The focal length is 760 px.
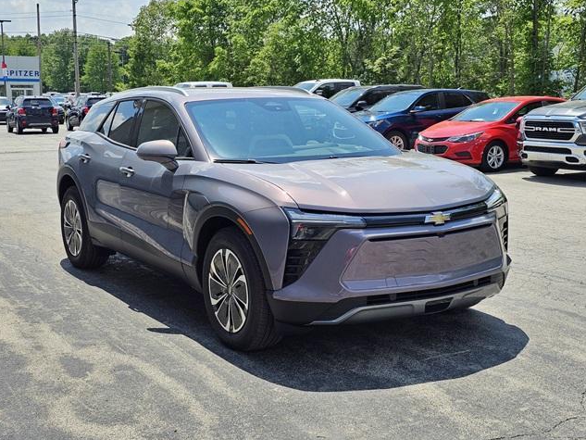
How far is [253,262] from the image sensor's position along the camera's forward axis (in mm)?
4438

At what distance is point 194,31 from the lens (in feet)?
182

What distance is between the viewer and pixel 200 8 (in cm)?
5471

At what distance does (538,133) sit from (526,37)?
17.1 m

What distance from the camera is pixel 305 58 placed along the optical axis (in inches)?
1644

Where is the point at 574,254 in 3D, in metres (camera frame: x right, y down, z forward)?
(2.75, 0.33, 7.42)

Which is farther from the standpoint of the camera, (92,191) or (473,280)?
(92,191)

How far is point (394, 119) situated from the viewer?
1798 centimetres

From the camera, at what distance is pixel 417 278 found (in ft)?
14.1

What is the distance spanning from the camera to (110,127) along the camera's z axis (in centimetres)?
667

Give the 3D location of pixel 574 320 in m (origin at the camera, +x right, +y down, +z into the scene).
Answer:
(1.96, 0.70, 5.29)

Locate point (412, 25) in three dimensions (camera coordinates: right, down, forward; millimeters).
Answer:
(5500, -8954, 34967)

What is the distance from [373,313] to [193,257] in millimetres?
1388

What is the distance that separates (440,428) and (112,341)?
2.34 meters

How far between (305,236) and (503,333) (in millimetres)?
1689

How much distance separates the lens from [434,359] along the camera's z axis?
4548 mm

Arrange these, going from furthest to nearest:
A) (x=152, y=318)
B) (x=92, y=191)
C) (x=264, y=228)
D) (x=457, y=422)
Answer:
(x=92, y=191), (x=152, y=318), (x=264, y=228), (x=457, y=422)

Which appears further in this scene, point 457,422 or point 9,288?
point 9,288

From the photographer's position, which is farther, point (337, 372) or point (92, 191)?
point (92, 191)

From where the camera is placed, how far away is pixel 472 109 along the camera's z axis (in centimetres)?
1641

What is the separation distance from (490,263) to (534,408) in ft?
3.57

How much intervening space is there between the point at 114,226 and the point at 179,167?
1.22 m

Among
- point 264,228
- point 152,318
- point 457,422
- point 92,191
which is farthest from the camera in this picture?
point 92,191
